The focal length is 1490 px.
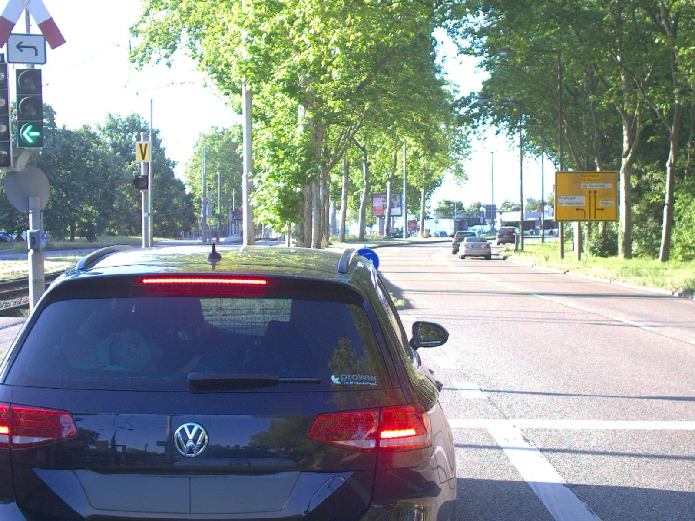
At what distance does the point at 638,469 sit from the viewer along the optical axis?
9.66 metres

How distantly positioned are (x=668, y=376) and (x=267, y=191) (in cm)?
2552

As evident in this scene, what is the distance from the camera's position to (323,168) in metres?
40.7

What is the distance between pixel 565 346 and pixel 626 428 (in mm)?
8570

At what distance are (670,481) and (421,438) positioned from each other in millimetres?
4782

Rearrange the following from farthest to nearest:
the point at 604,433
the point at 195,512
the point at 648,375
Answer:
the point at 648,375, the point at 604,433, the point at 195,512

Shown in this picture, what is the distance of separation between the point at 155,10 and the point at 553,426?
51239mm

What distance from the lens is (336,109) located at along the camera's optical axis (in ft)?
167

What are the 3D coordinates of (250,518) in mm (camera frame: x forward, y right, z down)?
(4752, -310, 818)

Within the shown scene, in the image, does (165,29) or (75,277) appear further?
(165,29)

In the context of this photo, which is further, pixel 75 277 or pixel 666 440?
pixel 666 440

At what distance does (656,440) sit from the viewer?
36.4 feet

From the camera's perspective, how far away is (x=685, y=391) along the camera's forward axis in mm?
14658

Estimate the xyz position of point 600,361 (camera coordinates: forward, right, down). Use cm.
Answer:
(1808, 307, 121)

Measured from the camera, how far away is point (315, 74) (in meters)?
41.8

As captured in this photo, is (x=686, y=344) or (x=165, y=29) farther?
(x=165, y=29)

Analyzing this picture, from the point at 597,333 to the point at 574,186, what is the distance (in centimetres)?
4487

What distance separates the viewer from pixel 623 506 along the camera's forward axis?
851 centimetres

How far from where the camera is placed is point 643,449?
10.7 meters

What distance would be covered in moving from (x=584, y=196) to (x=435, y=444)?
63.3 m

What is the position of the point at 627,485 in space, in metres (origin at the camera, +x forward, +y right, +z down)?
(9.14, 1.71, 1.37)

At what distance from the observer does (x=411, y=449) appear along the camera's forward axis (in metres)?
4.93

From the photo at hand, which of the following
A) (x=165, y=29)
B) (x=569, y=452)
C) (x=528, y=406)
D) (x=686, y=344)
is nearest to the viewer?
(x=569, y=452)
